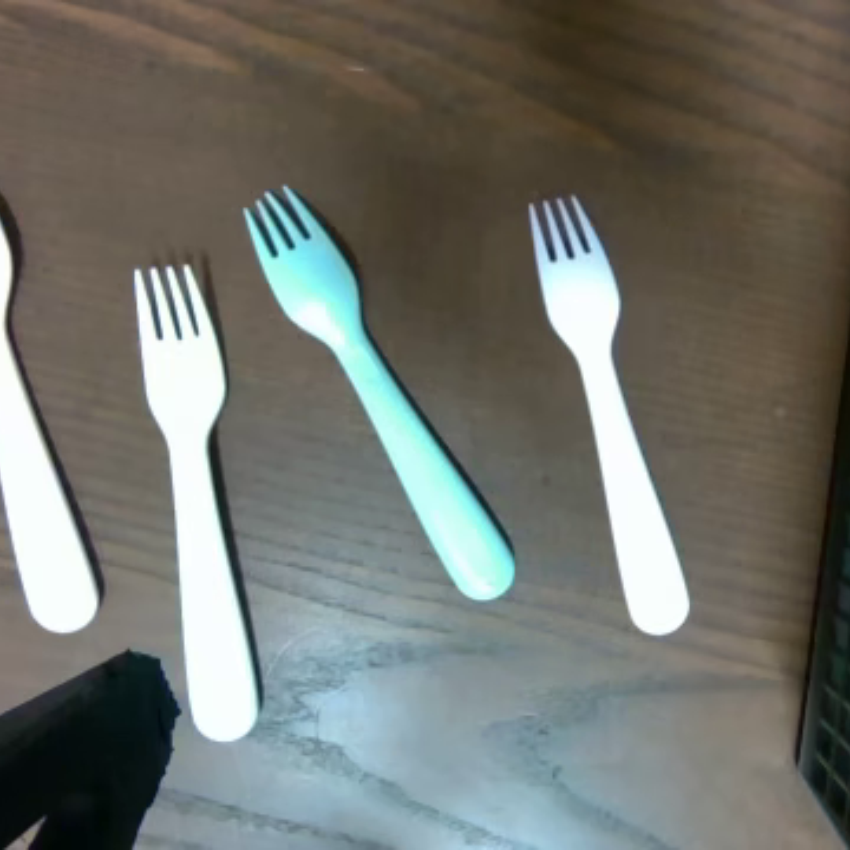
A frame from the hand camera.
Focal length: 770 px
Input: Drawing a vertical line through the teal fork seen at [308, 270], how many of the white fork seen at [180, 352] and the teal fork seen at [308, 270] lie strictly to its left in the picture: one or none?
Output: One.
Input: Suppose someone exchanges the positions of the white fork seen at [180, 352] and the teal fork seen at [308, 270]; where would the white fork seen at [180, 352] sit relative to the teal fork seen at [308, 270] in the photo, right or left?
Output: Right.
